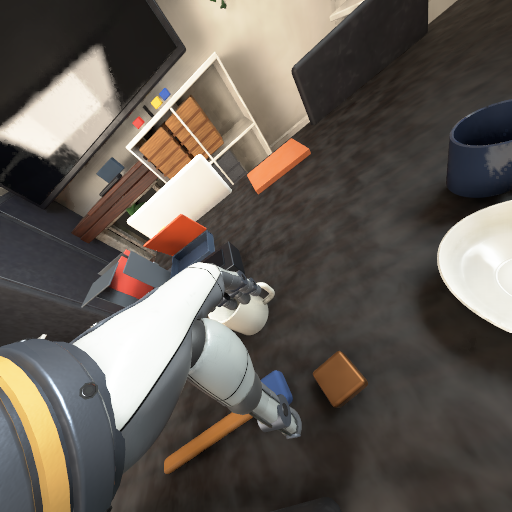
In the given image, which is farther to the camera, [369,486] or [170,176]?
[170,176]

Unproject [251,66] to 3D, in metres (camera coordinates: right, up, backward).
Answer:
(-0.046, 1.952, -1.992)

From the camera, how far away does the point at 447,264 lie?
254 mm

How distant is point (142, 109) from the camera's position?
201.6 cm

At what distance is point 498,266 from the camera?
0.245 meters

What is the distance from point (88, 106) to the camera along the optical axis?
5.383ft

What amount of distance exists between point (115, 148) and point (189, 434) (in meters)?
2.794

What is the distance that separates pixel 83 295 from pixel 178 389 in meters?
2.603

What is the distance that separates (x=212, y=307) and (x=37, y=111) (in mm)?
2610

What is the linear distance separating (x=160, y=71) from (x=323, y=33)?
167.5 centimetres

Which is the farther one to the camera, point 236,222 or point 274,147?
point 274,147

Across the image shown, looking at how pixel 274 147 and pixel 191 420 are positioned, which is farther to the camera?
pixel 274 147

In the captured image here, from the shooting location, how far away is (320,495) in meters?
0.233

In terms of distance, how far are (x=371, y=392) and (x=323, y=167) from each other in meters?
0.542

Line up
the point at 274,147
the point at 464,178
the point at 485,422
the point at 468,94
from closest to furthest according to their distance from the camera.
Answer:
1. the point at 485,422
2. the point at 464,178
3. the point at 468,94
4. the point at 274,147

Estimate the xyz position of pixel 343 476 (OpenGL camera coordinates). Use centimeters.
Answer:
(10.4, -26.3, -23.0)

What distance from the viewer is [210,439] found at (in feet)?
1.056

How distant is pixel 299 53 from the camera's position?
2.011 m

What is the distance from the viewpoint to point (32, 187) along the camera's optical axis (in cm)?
192.2

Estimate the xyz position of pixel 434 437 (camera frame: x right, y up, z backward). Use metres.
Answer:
(0.193, -0.196, -0.209)

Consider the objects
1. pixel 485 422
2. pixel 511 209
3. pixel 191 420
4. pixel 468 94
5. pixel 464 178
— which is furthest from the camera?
pixel 468 94

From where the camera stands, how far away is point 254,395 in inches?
4.08

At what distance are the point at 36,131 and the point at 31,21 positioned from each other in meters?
0.729
